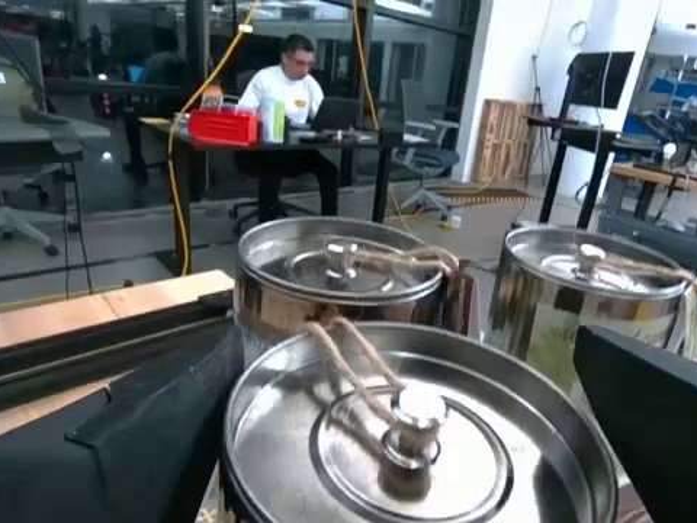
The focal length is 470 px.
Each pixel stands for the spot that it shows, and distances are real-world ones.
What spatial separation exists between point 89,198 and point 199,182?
0.735m

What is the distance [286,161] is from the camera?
2.845 metres

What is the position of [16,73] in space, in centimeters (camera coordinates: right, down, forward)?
(-162.9, -92.6, 239.5)

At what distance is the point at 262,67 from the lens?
3369mm

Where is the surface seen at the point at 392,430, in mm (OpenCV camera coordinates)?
(9, 33, 91)

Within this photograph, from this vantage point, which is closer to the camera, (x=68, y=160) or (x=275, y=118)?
(x=68, y=160)

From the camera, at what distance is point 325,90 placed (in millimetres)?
3744

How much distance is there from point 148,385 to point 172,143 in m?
2.267

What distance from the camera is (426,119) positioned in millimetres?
3980

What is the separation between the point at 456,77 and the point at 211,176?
2845 millimetres

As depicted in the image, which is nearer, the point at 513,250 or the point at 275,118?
the point at 513,250

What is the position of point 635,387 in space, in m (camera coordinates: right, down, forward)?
(0.053, 0.023, 0.083)

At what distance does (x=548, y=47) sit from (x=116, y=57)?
395.6 cm

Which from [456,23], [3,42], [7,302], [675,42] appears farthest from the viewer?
[456,23]

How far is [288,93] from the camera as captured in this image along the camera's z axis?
2.812m

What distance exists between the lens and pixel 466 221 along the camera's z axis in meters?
3.914

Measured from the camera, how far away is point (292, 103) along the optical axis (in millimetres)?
2778

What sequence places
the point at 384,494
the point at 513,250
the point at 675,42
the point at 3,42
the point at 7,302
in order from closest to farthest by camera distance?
the point at 384,494 < the point at 513,250 < the point at 7,302 < the point at 3,42 < the point at 675,42

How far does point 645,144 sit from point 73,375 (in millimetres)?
3124

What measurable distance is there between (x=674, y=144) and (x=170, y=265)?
2.841 m

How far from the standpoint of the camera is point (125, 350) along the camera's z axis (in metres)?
0.489

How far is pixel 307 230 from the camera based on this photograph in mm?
192

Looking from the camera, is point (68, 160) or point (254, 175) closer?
point (68, 160)
